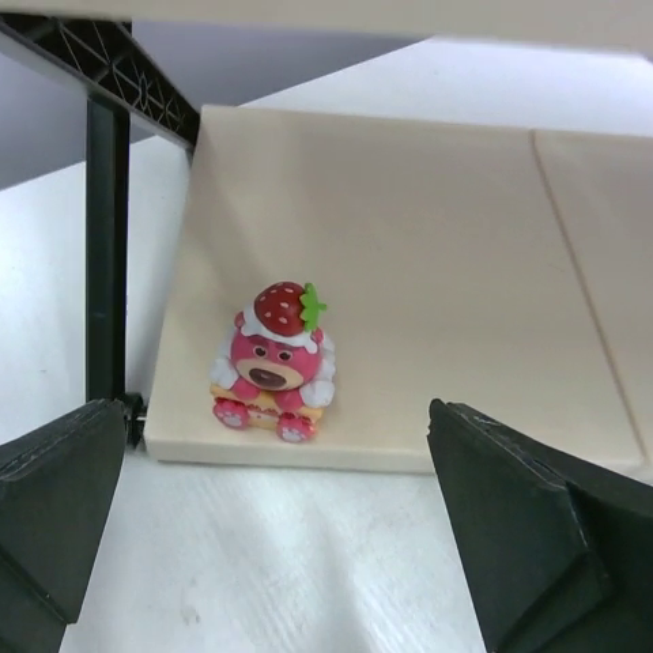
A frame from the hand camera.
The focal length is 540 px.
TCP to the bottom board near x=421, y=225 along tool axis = 16.4 cm
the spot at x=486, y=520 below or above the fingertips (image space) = below
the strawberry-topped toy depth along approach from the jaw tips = 3.9 cm
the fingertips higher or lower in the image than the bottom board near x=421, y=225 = lower
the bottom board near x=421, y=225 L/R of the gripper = right
